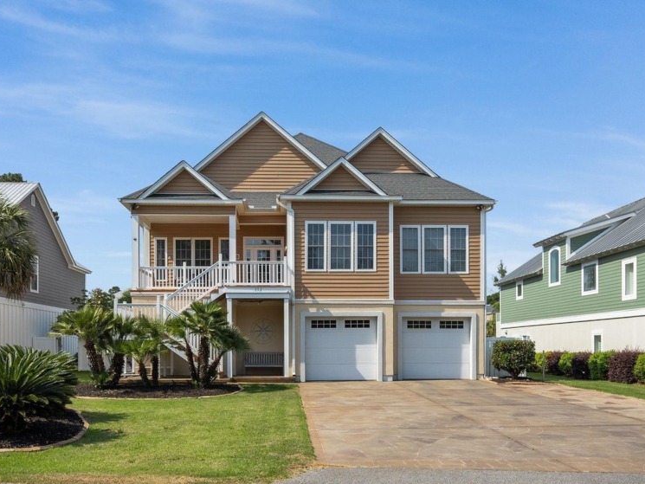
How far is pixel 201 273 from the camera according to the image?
875 inches

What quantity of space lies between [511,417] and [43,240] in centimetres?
2118

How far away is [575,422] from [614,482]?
15.9 ft

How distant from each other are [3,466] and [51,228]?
21.9 m

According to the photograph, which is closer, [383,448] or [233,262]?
[383,448]

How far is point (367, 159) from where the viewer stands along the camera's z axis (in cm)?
2610

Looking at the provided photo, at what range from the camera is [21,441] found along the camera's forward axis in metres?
10.4

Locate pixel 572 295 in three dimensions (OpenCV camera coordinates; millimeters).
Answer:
(11006, 2361, 30628)

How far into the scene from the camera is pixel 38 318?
2725cm

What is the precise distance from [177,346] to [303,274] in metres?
4.91

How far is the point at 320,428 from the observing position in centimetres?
1262

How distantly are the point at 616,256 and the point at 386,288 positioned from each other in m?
9.92

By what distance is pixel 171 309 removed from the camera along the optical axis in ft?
70.1

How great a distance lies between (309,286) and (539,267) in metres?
17.0

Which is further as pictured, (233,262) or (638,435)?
(233,262)

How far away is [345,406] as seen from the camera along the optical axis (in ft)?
52.2

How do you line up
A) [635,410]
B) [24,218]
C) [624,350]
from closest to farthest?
[635,410]
[24,218]
[624,350]

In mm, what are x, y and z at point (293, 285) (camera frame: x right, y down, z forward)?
(-930, 1406, 22456)

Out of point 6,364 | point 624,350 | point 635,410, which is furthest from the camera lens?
point 624,350

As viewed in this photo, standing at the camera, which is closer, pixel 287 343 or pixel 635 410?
pixel 635 410

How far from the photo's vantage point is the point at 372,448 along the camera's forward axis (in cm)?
1066

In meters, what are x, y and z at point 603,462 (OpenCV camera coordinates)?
(3.98, 3.13, 9.86)

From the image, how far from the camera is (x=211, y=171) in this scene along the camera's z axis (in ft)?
83.4
